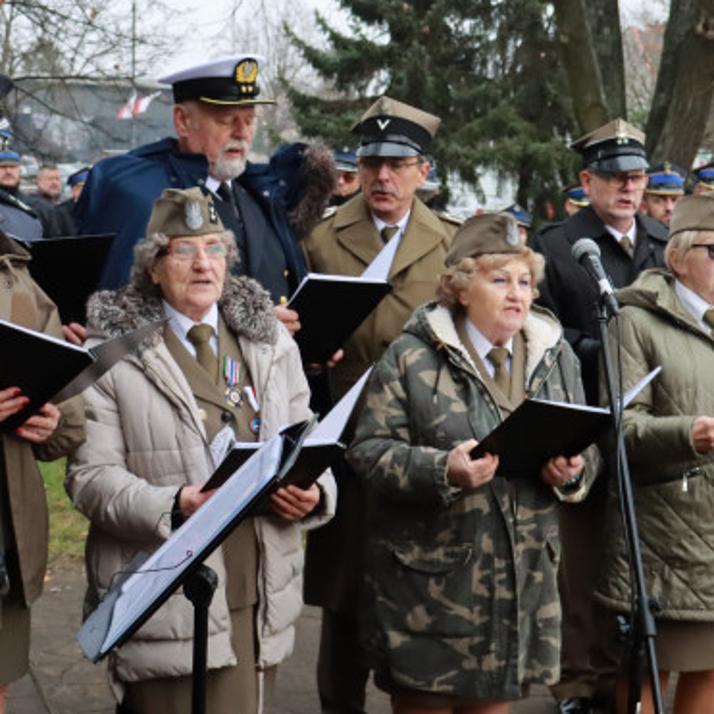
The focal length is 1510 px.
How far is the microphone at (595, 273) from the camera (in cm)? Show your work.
Edges: (579, 239), (615, 314)
Real span across the view ≈ 20.0 cm
Apparent span = sqrt((615 - 579)^2 + (314 - 239)^2) = 83 px
Depth = focal length * real span / apparent span = 1510 * 20.0 / 83 = 363.9 cm
